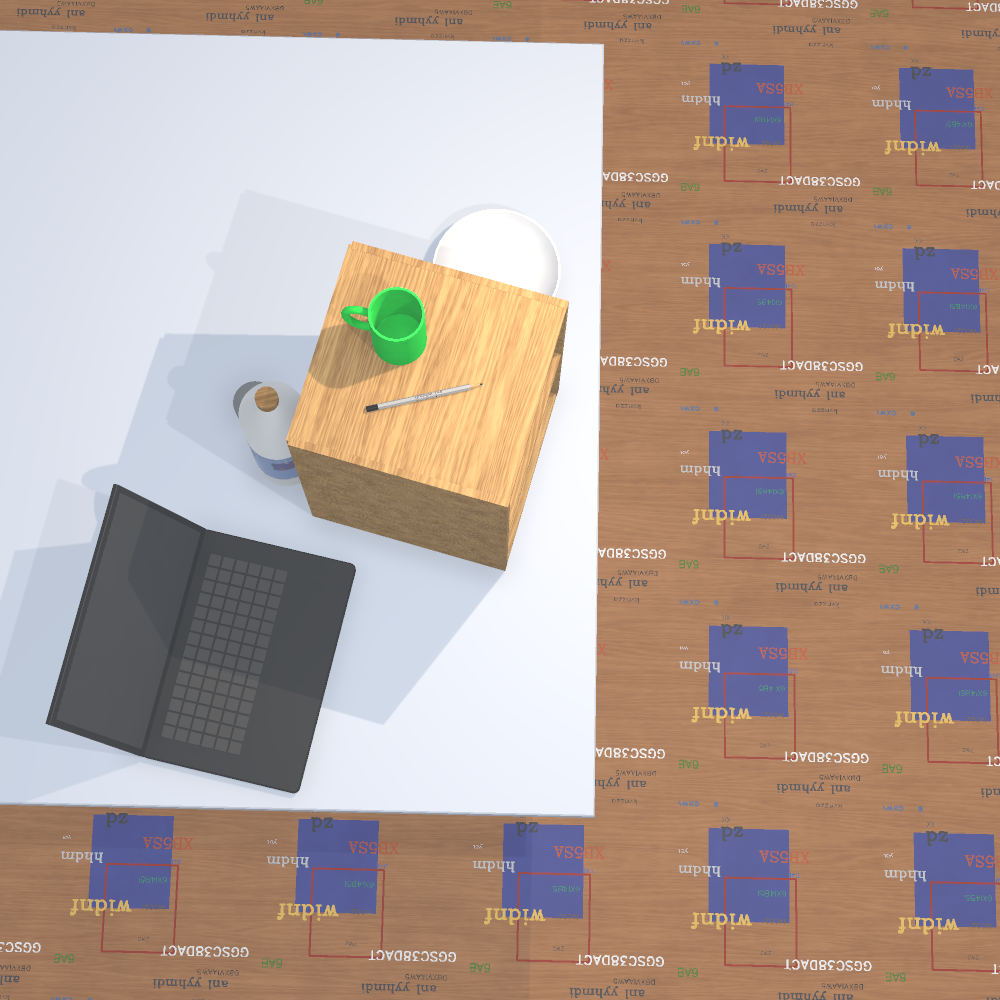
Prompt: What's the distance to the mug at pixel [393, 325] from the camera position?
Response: Around 279 cm

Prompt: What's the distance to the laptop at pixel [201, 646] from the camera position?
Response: Around 310 cm

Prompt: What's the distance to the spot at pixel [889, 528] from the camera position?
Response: Around 383 cm

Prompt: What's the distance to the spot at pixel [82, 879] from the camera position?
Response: Around 369 cm

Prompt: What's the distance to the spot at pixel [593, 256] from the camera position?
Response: Around 324 cm

